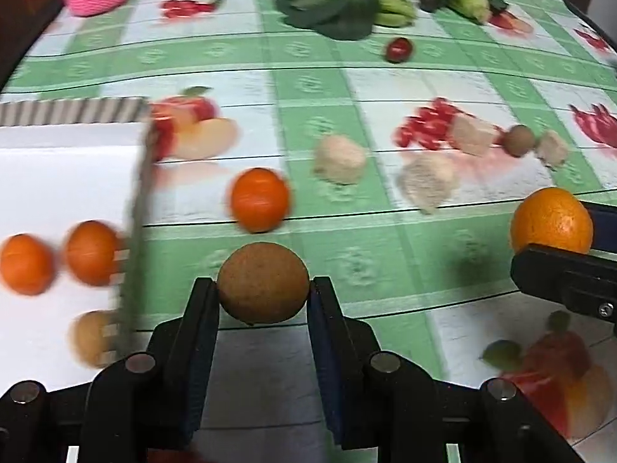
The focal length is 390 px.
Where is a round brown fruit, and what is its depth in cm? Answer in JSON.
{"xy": [263, 284], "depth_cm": 11.0}
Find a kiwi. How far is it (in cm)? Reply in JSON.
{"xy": [519, 140], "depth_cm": 22.7}
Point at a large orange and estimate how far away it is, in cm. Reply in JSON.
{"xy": [552, 221], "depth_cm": 10.6}
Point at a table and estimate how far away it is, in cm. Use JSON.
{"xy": [344, 77], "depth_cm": 29.2}
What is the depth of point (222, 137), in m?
0.249
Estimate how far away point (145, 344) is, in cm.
16.2
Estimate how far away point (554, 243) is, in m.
0.104
